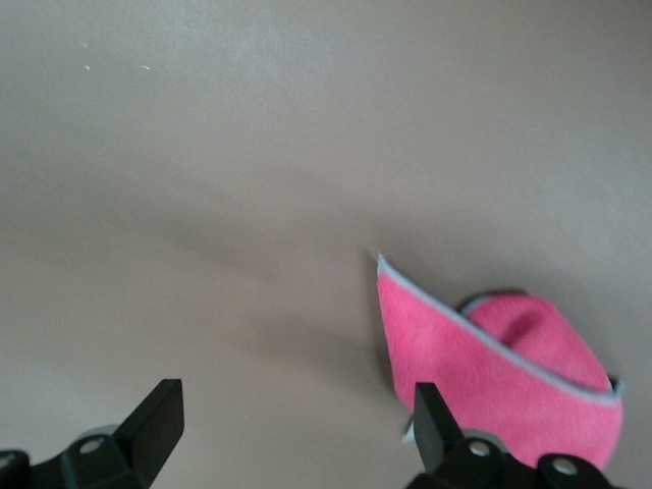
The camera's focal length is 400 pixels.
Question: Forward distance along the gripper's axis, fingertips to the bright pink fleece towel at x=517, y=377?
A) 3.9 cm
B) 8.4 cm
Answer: B) 8.4 cm

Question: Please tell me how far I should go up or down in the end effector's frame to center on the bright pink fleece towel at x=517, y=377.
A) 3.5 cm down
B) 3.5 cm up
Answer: A) 3.5 cm down

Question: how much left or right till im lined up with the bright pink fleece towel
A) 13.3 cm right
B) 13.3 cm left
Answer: A) 13.3 cm right

